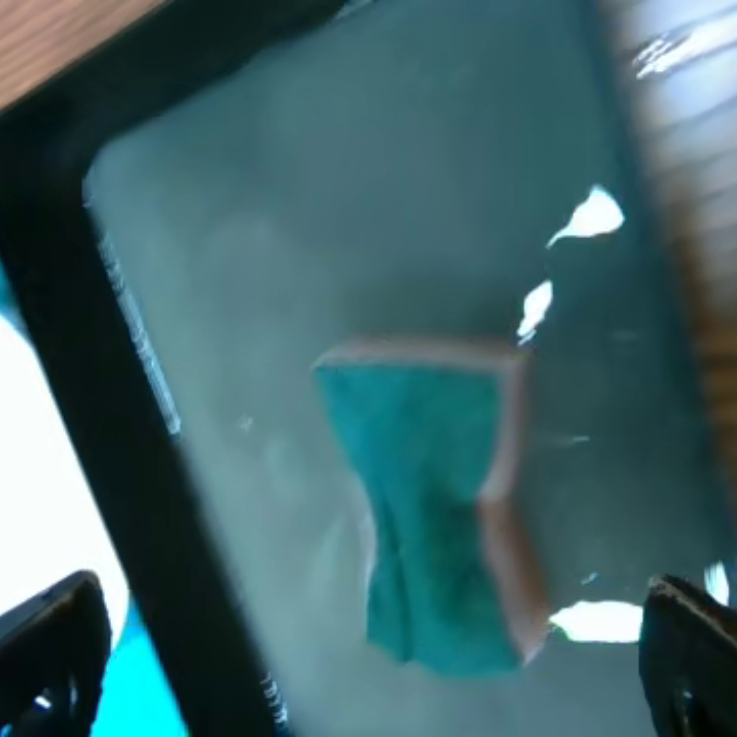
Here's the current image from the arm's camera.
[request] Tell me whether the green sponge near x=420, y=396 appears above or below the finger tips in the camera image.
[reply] above
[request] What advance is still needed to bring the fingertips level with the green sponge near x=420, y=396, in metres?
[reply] 0.084 m
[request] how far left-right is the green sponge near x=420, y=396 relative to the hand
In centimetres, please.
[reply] right 1.3 cm
